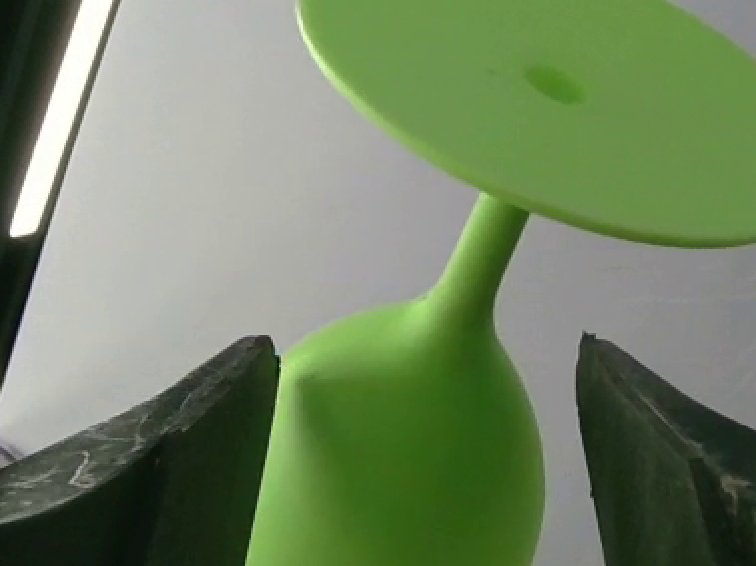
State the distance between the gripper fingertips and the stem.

0.7 inches

